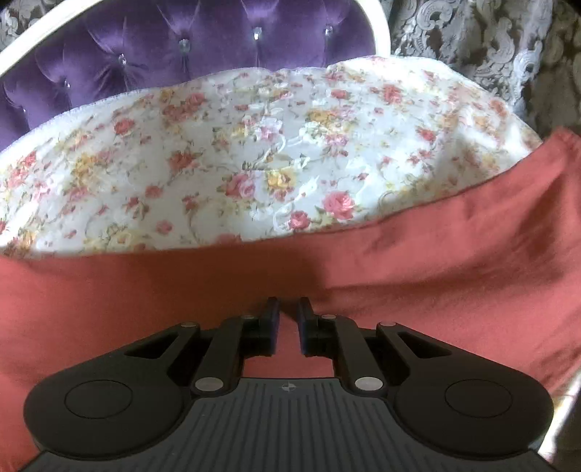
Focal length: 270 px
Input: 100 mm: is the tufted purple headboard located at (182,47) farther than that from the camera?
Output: Yep
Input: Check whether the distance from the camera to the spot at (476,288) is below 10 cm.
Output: Nope
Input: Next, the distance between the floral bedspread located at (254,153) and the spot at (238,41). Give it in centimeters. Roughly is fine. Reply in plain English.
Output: Taking depth into account, the floral bedspread located at (254,153) and the spot at (238,41) are 20 cm apart.
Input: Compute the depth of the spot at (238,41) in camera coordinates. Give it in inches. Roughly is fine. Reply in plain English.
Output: The spot at (238,41) appears at a camera distance of 11 in.
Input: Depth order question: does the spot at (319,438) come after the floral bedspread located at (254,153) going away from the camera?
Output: Nope
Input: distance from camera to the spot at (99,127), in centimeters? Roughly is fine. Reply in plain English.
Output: In this image, the depth of the spot at (99,127) is roughly 24 cm.
